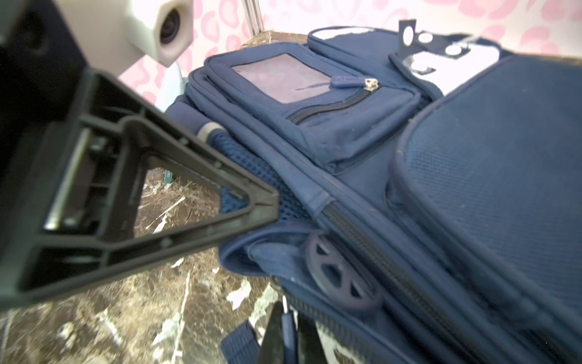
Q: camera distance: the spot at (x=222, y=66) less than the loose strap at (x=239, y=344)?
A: no
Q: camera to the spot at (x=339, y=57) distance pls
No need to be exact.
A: ~0.24 meters
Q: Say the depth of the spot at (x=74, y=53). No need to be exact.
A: ~0.06 meters
